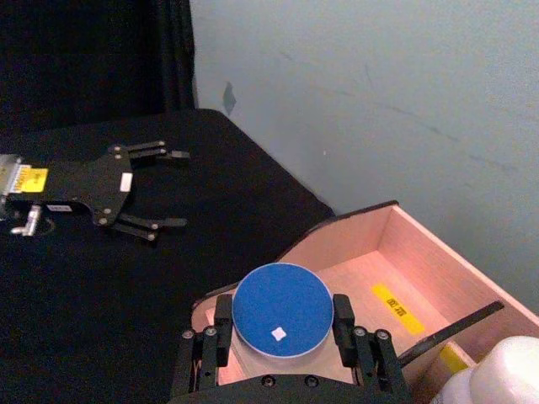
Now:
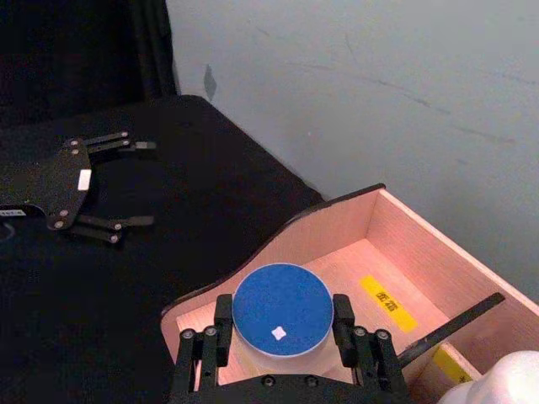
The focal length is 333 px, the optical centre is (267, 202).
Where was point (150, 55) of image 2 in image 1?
[173, 69]
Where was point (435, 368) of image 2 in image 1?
[442, 367]
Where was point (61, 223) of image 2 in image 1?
[105, 220]
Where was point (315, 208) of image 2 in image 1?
[334, 219]
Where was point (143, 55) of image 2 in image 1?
[167, 69]
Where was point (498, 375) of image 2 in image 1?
[497, 355]
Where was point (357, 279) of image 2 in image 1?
[370, 286]
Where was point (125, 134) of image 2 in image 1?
[162, 143]
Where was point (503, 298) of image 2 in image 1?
[502, 306]
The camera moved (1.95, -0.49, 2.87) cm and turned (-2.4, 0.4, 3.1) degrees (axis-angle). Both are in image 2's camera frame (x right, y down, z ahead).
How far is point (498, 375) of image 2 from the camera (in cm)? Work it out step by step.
Same point in image 1: (497, 355)
Lens distortion: small
Corrected for the turn = (497, 355) rotated by (2.4, -0.4, -3.1) degrees = (497, 326)
Parallax in y = 326 - 375 = -49 px
Pixels from centre = 326 - 202 = 124 px
Depth = (focal length · move down - pixels from centre · move ahead) / parallax = (333 · (-0.49) - 124 · 2.87) / (-49) = (-163.17 - 355.88) / (-49) = -519.05 / (-49) = 10.6 cm
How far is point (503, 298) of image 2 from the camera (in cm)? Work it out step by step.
Same point in image 1: (502, 306)
Lens distortion: small
Corrected for the turn = (502, 306) rotated by (2.4, -0.4, -3.1) degrees = (501, 278)
Parallax in y = 278 - 298 = -20 px
Pixels from centre = 278 - 202 = 76 px
Depth = (focal length · move down - pixels from centre · move ahead) / parallax = (333 · (-0.49) - 76 · 2.87) / (-20) = (-163.17 - 218.12) / (-20) = -381.29 / (-20) = 19.1 cm
